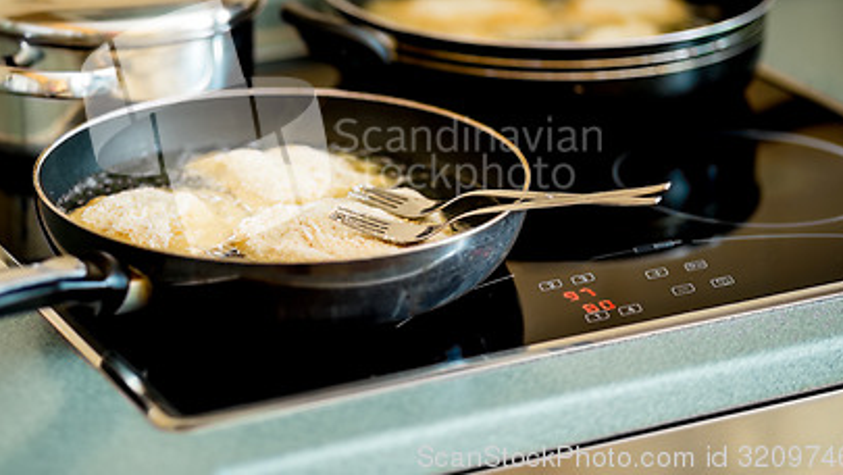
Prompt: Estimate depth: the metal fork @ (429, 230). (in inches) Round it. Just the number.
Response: 45

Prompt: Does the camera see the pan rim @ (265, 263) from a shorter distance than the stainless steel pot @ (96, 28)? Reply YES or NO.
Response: YES

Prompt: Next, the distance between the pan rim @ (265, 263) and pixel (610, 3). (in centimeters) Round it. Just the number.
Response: 54

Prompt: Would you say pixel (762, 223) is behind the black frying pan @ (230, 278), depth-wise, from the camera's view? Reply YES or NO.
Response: YES

